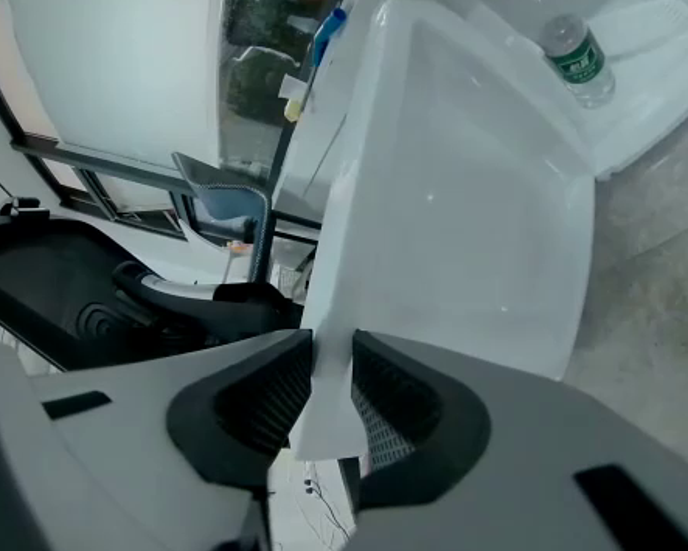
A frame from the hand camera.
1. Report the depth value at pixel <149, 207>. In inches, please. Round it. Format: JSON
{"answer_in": 68}
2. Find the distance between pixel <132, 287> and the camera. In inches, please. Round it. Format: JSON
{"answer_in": 14}
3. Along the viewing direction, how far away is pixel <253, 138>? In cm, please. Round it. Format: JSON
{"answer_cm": 108}
